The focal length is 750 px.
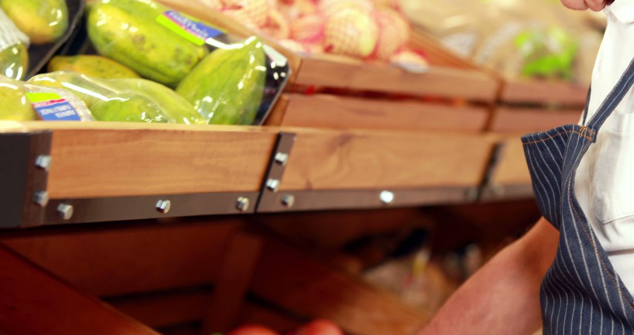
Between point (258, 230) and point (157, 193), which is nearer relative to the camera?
point (157, 193)

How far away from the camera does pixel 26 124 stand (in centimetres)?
92

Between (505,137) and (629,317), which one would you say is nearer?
(629,317)

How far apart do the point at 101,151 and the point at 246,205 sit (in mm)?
378

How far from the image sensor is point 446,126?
194 cm

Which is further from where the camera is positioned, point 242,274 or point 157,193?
point 242,274

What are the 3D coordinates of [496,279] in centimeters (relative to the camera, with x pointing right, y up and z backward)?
(32, -20, -135)

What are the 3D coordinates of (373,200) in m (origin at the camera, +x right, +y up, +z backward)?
(0.13, -0.08, -1.71)

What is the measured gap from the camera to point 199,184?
1.23 meters

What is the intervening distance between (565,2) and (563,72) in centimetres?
160

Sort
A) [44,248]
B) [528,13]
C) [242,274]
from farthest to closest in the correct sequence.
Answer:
[528,13], [242,274], [44,248]

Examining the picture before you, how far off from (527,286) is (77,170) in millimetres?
797

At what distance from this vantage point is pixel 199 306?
80.6 inches

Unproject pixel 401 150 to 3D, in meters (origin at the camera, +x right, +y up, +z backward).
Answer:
(0.20, 0.04, -1.73)

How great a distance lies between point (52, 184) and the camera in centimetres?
99

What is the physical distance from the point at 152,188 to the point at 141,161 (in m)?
0.06

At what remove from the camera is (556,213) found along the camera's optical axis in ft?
3.78

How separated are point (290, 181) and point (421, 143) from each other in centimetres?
45

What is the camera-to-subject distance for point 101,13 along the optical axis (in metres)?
1.35

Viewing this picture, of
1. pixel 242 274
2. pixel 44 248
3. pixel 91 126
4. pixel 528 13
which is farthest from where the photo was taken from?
pixel 528 13

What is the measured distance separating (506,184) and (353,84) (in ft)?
2.51

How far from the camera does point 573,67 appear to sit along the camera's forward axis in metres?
2.56

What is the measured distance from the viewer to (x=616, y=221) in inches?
41.2
